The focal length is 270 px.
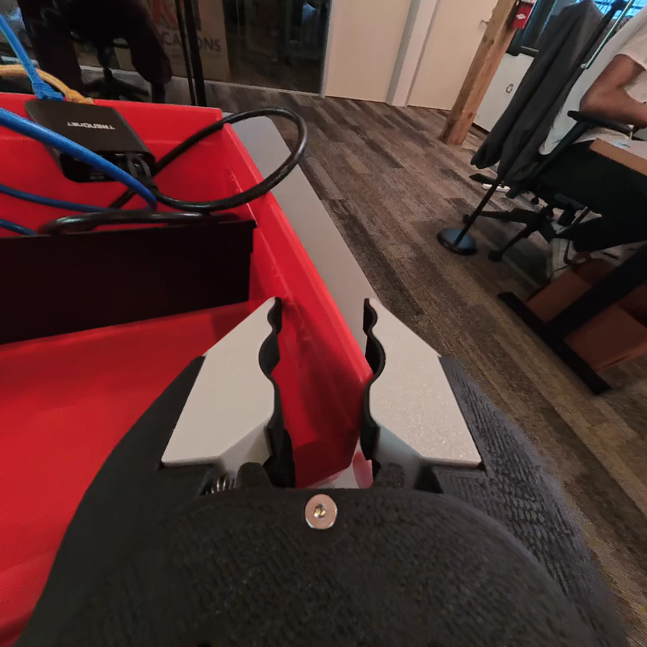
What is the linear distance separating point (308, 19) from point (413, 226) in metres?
2.953

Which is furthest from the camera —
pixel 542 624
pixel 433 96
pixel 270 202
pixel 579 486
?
pixel 433 96

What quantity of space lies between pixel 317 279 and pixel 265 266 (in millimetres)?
63

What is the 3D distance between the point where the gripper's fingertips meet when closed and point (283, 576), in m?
0.123

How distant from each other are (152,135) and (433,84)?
15.986 feet

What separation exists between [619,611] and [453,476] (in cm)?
114.5

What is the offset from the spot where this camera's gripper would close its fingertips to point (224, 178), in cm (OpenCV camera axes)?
(-9.0, -11.8, 9.3)

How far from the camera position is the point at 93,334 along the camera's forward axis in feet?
0.635

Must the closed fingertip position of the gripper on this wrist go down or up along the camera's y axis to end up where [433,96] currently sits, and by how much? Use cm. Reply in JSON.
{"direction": "up", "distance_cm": 313.3}

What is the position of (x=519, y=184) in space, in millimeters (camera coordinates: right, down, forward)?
(1040, -739, 1443)

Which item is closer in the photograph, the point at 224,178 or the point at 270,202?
the point at 270,202

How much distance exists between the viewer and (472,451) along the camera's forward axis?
0.064 meters

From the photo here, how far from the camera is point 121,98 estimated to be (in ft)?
6.531

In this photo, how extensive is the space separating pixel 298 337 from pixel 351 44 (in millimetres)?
4336

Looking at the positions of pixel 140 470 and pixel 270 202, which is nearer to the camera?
pixel 140 470

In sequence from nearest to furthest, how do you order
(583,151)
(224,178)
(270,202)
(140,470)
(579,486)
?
(140,470), (270,202), (224,178), (579,486), (583,151)

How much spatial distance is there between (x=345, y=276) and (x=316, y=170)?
201.9 centimetres

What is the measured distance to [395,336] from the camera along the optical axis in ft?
0.340

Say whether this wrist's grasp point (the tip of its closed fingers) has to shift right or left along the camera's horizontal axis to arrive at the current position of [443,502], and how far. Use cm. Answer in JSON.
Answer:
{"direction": "right", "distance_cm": 2.3}

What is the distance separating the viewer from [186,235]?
166 mm

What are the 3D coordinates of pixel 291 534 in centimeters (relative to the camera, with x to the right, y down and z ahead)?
(-0.5, 3.7, 4.7)

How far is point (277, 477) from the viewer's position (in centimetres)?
11.4

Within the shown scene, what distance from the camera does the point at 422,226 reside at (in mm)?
1712

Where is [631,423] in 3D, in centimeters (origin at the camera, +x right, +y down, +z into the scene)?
(115.9, 37.6, 102.2)

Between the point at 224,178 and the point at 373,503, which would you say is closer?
the point at 373,503

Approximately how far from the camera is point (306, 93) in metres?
3.293

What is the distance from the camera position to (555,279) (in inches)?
47.50
